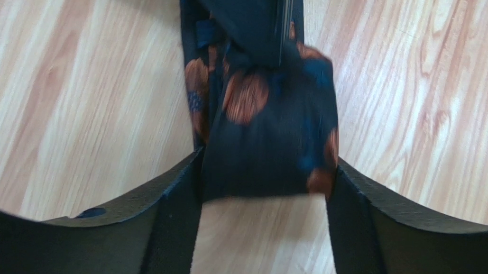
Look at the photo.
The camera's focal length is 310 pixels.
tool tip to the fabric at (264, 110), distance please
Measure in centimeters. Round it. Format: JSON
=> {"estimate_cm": 4}
